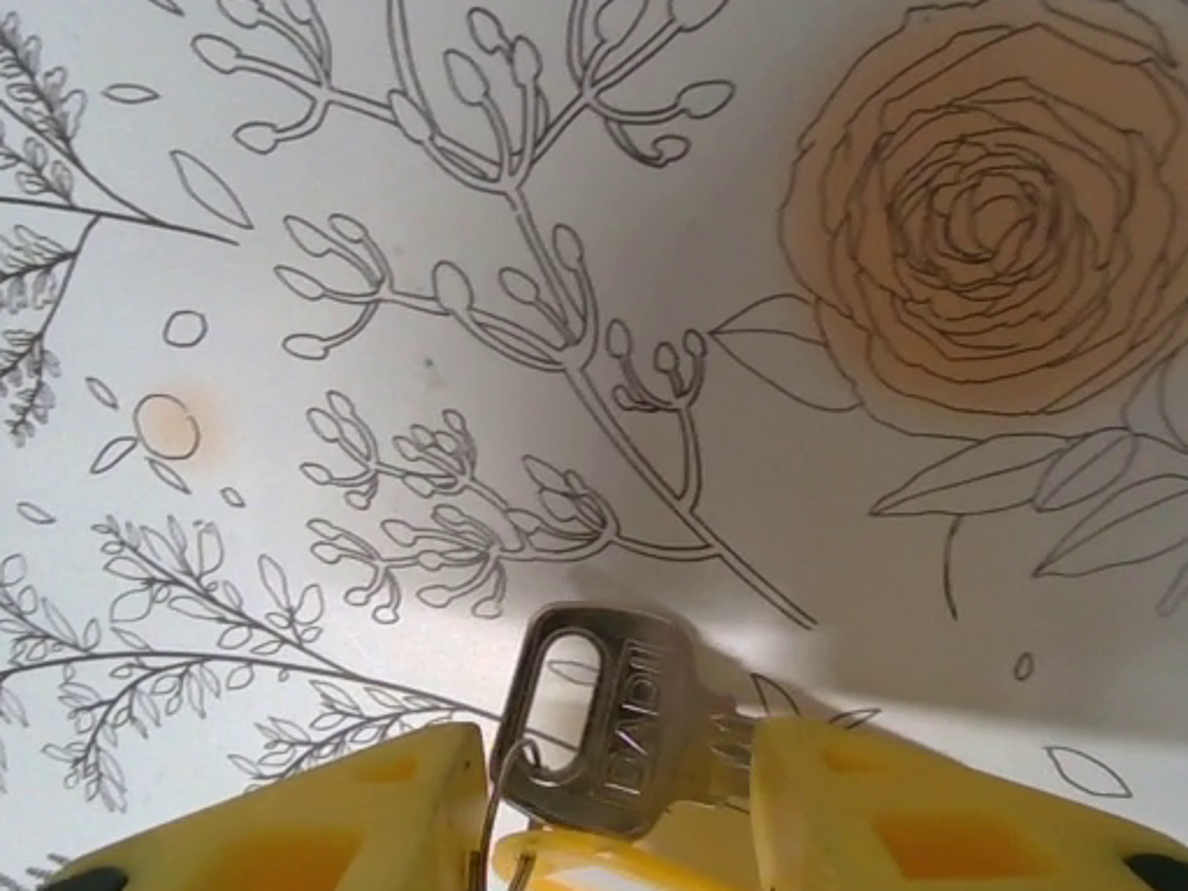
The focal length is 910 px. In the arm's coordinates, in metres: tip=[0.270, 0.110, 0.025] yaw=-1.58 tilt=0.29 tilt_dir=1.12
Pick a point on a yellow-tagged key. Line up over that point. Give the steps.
Yellow-tagged key: pixel (611, 729)
Spot straight below the gripper: (650, 677)
Gap right in the image: about -0.005 m
Gap up in the image: about -0.007 m
Image right, in the arm's axes = (cos(yaw), sin(yaw)) = (cos(-1.58), sin(-1.58)) = (-0.009, -1.000)
Image up, in the arm's axes = (-sin(yaw), cos(yaw)) = (1.000, -0.009)
Move = gap right * image right + gap up * image up = -0.005 * (-0.009, -1.000) + (-0.007) * (1.000, -0.009) = (-0.007, 0.005) m
Target = tip + move = (0.270, 0.110) + (-0.007, 0.005) = (0.263, 0.115) m
Length of the move = sqrt((-0.007)^2 + 0.005^2) = 0.009 m
Lined up before the move (within 0.02 m)? 0.009 < 0.02, so yes
